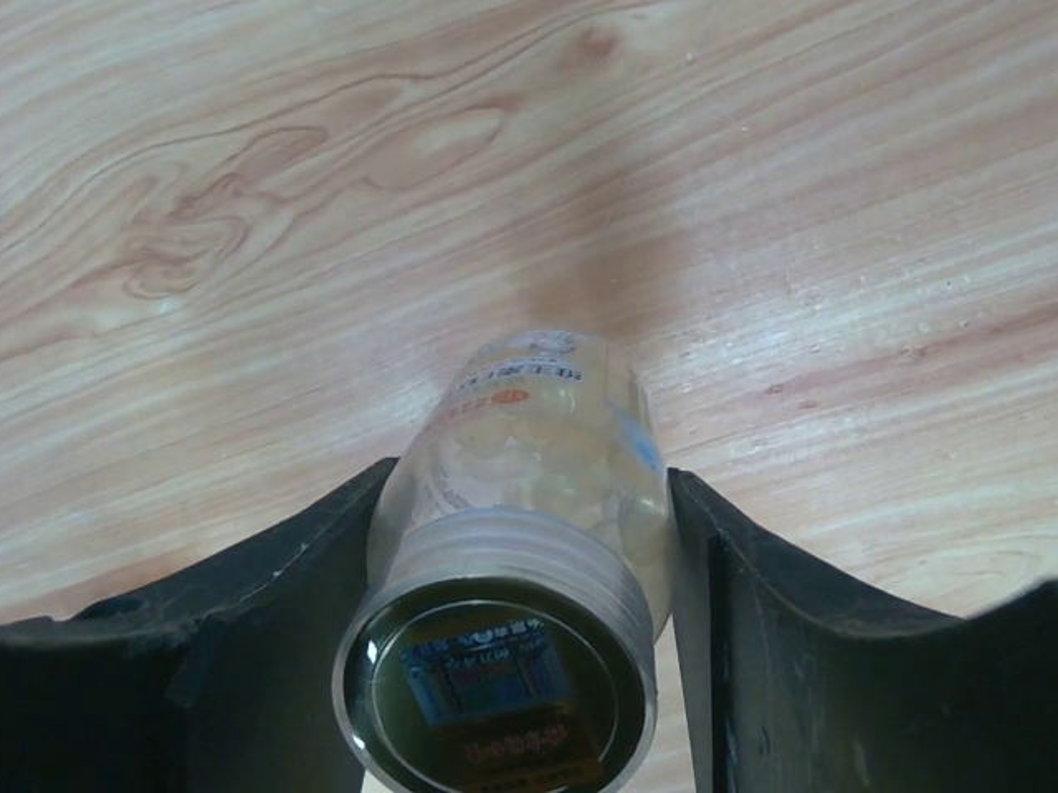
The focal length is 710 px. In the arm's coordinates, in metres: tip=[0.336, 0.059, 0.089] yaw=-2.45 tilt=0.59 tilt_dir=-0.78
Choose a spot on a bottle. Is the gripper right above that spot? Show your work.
Bottle: pixel (495, 684)
Where the gripper would land: (535, 478)
Error right in the image ≈ 0.001 m
Error up in the image ≈ -0.003 m
Image right, in the arm's axes = (cos(yaw), sin(yaw)) = (cos(-2.45), sin(-2.45)) = (-0.770, -0.638)
Image up, in the arm's axes = (-sin(yaw), cos(yaw)) = (0.638, -0.770)
Move = error right · image right + error up · image up = 0.001 · (-0.770, -0.638) + (-0.003) · (0.638, -0.770) = (-0.003, 0.002) m
Goal = tip + move = (0.336, 0.059) + (-0.003, 0.002) = (0.333, 0.061) m
Distance to move = √((-0.003)² + 0.002²) = 0.004 m
Lined up (within 0.02 m)? 0.004 < 0.02, so yes
